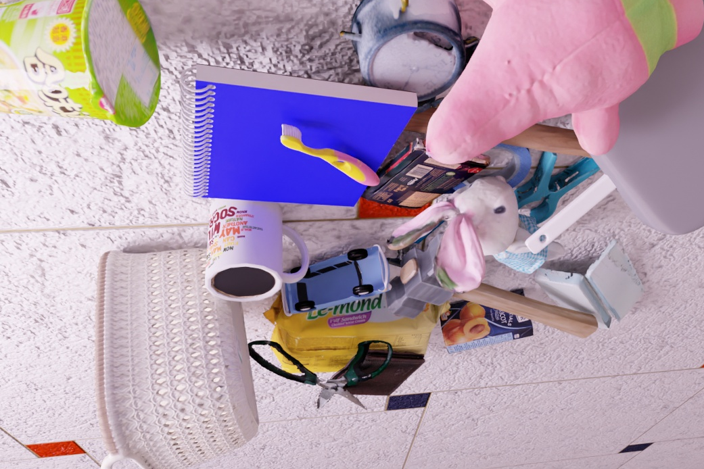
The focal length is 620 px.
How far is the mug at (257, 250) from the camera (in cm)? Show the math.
Opposite edges: (206, 251), (308, 252)
True span ≈ 10.6 cm
Span in pixels = √((308 - 206)² + (252 - 251)²) = 102 px
Depth = focal length · true span / span in pixels = 620 · 10.6 / 102 = 64.4 cm
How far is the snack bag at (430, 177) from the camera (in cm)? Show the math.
Opposite edges: (362, 196), (488, 159)
True span ≈ 12.9 cm
Span in pixels = √((488 - 362)² + (196 - 159)²) = 131 px
Depth = focal length · true span / span in pixels = 620 · 12.9 / 131 = 61.1 cm
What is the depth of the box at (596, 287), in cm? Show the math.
Opposite edges: (550, 297), (629, 257)
True span ≈ 12.7 cm
Span in pixels = √((629 - 550)² + (297 - 257)²) = 89 px
Depth = focal length · true span / span in pixels = 620 · 12.7 / 89 = 88.5 cm
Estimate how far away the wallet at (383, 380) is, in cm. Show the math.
Opposite edges: (345, 388), (423, 356)
True span ≈ 11.9 cm
Span in pixels = √((423 - 345)² + (388 - 356)²) = 84 px
Depth = focal length · true span / span in pixels = 620 · 11.9 / 84 = 87.8 cm
